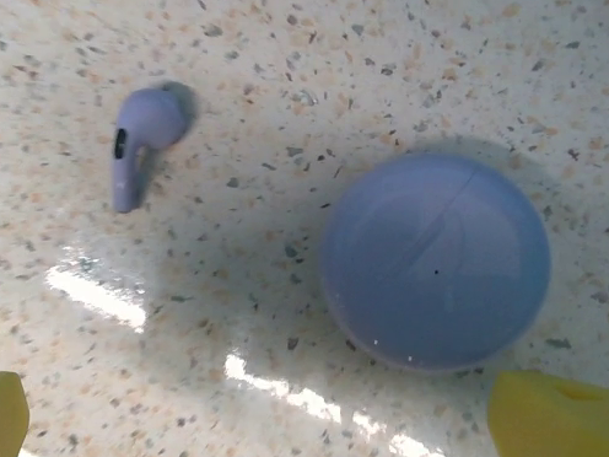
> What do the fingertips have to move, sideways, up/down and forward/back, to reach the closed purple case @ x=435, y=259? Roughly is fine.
right 4 cm / up 2 cm / forward 2 cm
